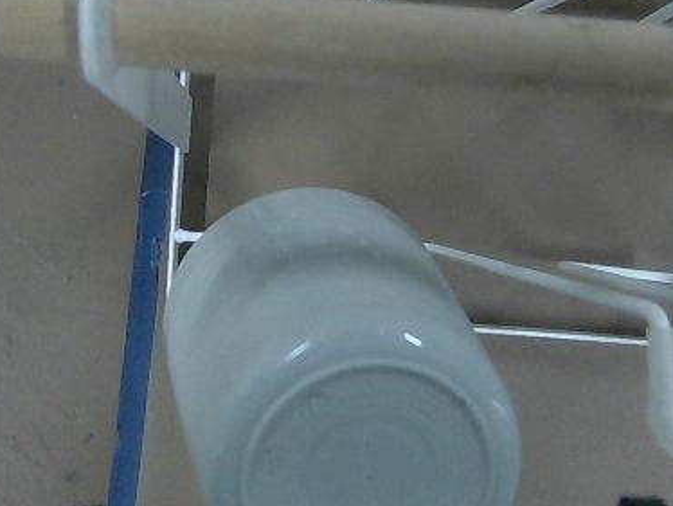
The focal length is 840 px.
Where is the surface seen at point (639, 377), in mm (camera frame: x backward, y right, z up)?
(-312, 110, -45)

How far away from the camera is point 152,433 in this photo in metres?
0.299

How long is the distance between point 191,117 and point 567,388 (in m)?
0.167

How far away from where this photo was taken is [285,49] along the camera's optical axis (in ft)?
0.413

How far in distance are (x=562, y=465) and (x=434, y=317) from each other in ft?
0.607

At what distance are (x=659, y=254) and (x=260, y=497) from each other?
8.53 inches

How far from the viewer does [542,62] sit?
12.8cm

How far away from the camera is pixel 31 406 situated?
295 millimetres

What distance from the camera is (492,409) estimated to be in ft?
0.482

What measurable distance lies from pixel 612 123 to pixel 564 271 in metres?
0.057

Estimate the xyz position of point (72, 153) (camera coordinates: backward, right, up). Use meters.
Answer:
(-0.292, -0.094, 0.035)

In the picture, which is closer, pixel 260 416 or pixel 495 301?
pixel 260 416

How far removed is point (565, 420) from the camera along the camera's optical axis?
0.311 meters

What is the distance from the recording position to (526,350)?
30.8 cm

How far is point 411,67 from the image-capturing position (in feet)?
0.421

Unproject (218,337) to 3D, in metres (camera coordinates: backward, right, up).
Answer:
(-0.164, -0.023, -0.017)

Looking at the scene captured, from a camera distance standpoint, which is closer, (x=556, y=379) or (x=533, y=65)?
(x=533, y=65)

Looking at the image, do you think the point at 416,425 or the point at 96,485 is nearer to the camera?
the point at 416,425

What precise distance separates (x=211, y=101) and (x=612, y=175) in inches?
5.82

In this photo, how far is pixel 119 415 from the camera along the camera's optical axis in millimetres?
298

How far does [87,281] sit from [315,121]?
0.327 feet
